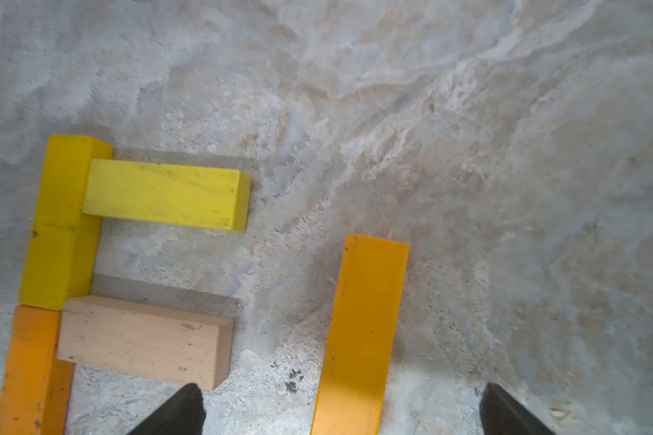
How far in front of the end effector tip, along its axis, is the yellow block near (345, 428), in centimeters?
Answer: 1.4 centimeters.
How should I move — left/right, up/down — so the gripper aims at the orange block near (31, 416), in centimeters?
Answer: Left 16.7 centimeters / down 6.3 centimeters.
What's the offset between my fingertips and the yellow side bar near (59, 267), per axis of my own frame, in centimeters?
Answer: Left 15.5 centimeters / up 0.3 centimeters / forward 6.9 centimeters.
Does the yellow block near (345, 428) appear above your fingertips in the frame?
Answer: No.
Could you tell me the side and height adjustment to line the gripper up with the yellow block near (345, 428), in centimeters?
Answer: Right 0.3 centimeters / down 4.0 centimeters.
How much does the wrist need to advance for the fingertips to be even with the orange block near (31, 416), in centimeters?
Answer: 3.2 centimeters.
